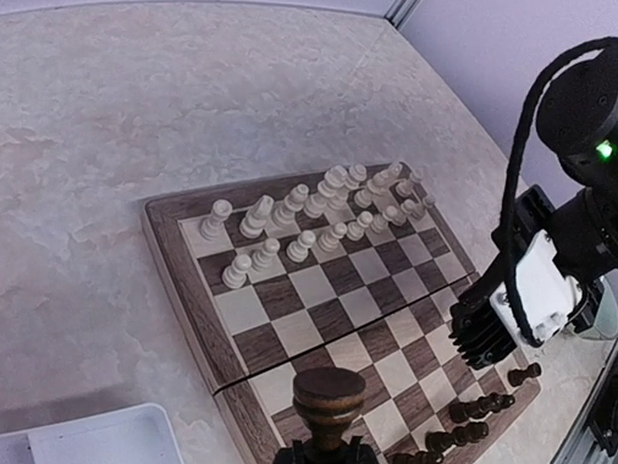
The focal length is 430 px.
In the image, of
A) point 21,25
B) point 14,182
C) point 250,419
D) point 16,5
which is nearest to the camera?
point 250,419

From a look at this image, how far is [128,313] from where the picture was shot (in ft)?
0.903

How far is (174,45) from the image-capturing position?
0.450 m

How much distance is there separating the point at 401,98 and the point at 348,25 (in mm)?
185

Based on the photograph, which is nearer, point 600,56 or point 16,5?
point 600,56

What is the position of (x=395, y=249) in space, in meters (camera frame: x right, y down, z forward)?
(0.077, 0.016, 0.384)

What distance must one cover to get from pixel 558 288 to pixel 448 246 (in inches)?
7.63

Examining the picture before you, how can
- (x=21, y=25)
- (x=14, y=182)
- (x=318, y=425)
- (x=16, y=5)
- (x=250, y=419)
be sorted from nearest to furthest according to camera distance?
(x=318, y=425) → (x=250, y=419) → (x=14, y=182) → (x=21, y=25) → (x=16, y=5)

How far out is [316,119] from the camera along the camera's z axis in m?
0.483

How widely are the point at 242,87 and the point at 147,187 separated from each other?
0.182 metres

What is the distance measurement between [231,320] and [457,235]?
307 millimetres

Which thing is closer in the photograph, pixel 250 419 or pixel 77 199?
pixel 250 419

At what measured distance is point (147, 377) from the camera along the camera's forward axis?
0.845 ft

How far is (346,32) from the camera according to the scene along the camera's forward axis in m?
0.651

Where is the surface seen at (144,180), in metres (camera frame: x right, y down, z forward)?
(-0.136, -0.044, 0.339)

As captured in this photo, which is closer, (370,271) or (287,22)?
(370,271)

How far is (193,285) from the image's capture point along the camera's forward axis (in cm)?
28.1

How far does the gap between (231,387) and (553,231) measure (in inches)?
9.07

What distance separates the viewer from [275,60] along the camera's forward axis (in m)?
0.516

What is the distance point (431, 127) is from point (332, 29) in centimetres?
22.4

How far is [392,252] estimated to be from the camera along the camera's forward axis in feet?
1.247

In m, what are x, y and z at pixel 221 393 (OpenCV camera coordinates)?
(-0.055, 0.100, 0.253)

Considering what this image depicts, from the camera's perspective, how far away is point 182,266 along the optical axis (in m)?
0.285
